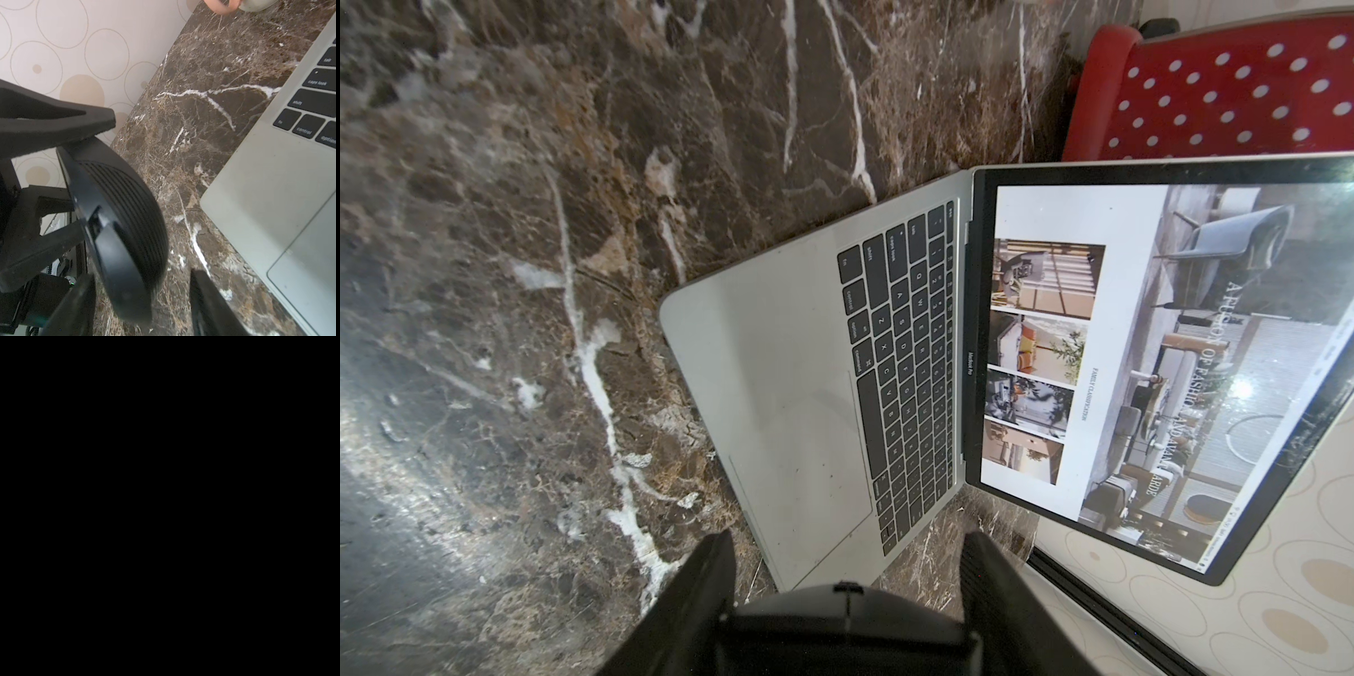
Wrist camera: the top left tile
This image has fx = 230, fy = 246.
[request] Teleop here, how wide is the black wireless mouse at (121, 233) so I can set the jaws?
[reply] 3.0 centimeters or so.
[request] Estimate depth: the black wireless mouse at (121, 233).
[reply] 8.1 centimeters or so.
